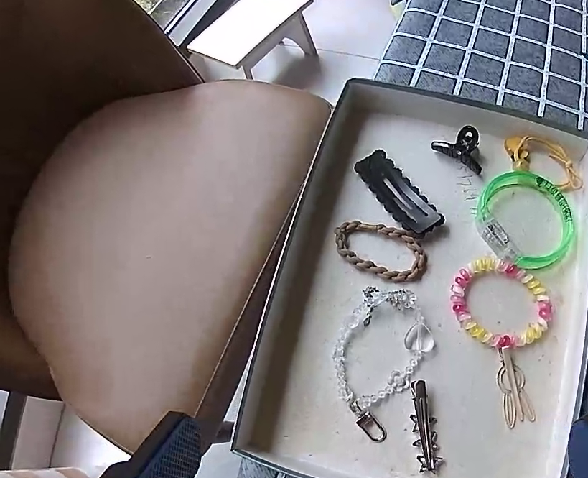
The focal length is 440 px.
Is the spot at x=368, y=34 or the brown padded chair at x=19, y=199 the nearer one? The brown padded chair at x=19, y=199.
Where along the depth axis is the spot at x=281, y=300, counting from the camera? 11.8 inches.
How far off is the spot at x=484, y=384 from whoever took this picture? 10.5 inches.
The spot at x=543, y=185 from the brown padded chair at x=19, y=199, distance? 26.9 inches.
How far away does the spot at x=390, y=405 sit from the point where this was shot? 10.8 inches.
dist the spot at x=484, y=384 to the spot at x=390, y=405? 2.6 inches.
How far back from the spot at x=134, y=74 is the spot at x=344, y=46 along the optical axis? 23.6 inches.
